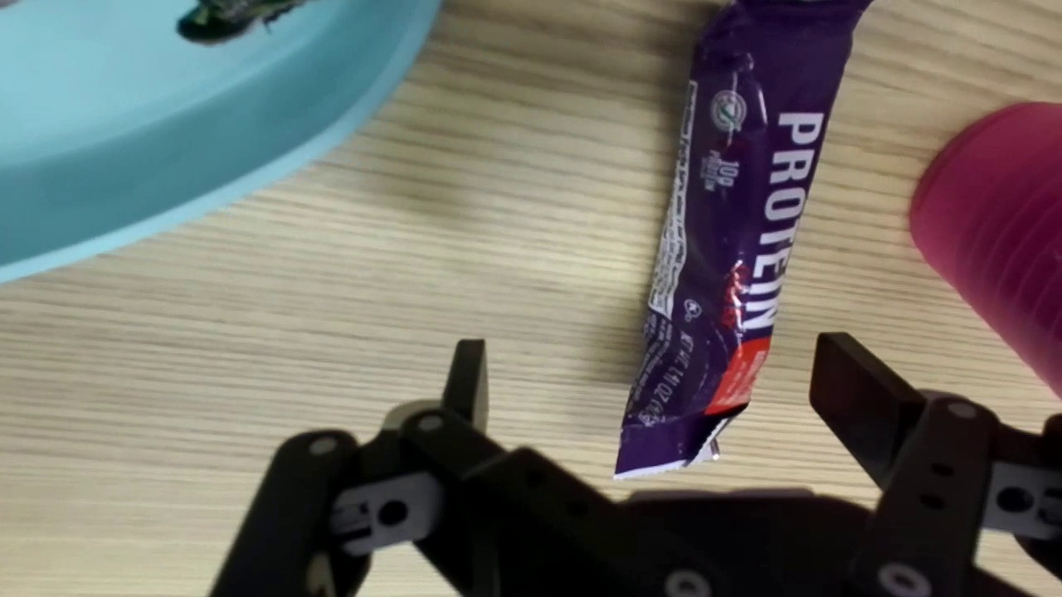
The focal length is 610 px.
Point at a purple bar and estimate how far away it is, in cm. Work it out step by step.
Position in the image: (739, 208)
Edges: (666, 216), (789, 252)
Span in pixels = sqrt((789 - 666)^2 + (252 - 216)^2) = 128 px
Physical span ≈ 3.4 cm
Depth = focal length * physical span / span in pixels = 610 * 3.4 / 128 = 16.2 cm
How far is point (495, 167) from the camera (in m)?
0.17
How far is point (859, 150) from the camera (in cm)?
17.8
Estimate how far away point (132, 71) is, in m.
0.14
